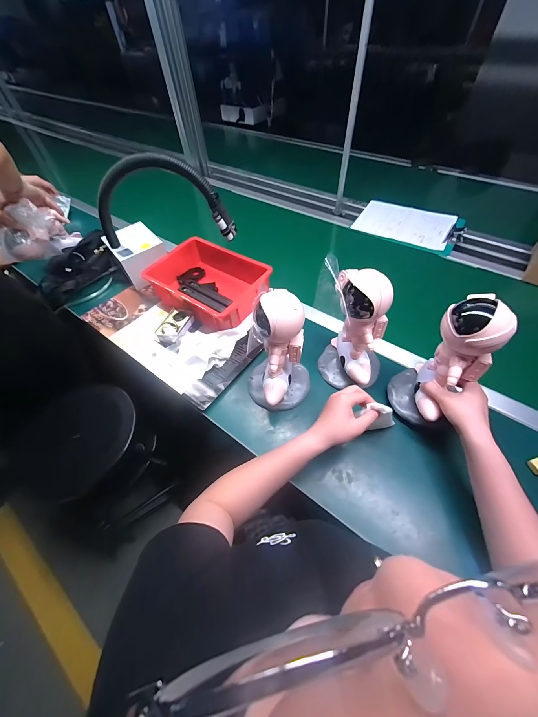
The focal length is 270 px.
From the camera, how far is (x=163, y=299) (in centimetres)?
73.0

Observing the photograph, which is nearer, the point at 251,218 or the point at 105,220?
the point at 105,220

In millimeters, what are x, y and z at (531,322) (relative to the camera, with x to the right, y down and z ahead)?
(780, -107, 803)

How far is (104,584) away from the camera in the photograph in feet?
2.525

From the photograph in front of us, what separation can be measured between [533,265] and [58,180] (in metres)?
2.761

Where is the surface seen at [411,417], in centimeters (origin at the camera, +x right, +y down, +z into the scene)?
(26.6, 11.1, 50.5)

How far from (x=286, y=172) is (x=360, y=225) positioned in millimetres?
876

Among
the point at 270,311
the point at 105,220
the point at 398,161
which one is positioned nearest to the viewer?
the point at 270,311

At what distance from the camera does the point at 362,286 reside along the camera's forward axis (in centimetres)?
43.2

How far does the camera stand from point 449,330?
39.5 cm

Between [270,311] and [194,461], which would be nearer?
[270,311]

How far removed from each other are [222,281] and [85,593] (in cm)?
98.0

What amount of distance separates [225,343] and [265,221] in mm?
790

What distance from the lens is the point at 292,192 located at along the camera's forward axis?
3.616 ft

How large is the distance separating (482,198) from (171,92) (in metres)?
1.201

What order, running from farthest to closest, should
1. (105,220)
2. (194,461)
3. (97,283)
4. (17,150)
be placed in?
(17,150), (194,461), (97,283), (105,220)

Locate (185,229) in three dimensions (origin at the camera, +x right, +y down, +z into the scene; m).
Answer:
(-0.402, -0.619, 1.298)

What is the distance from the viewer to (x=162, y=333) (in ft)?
2.080

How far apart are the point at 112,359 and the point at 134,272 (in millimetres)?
296

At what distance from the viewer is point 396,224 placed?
0.890 m

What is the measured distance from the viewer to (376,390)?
55.7cm

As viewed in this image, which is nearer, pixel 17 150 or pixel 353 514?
pixel 353 514

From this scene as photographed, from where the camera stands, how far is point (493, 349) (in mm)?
380
